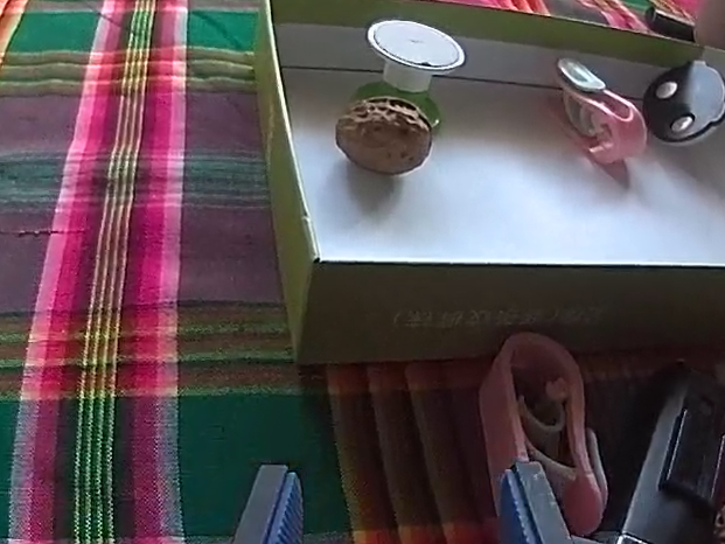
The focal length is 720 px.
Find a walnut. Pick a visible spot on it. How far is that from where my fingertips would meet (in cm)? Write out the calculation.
Where the fingertips would meet: at (395, 489), depth ≈ 13.1 cm
Walnut: at (381, 131), depth ≈ 21.7 cm
Forward = object depth − fingertip depth = 21.7 − 13.1 = 8.6 cm
Right of the fingertips ≈ -0.5 cm
Down from the fingertips ≈ -8.7 cm
Straight-line distance = √(forward² + right² + down²) = √(8.6² + (-0.5)² + (-8.7)²) = 12.2 cm
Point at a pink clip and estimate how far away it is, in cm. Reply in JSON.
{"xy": [536, 384], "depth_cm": 17.8}
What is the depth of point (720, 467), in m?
0.16
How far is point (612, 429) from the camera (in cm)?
18.7
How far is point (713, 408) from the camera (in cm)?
17.1
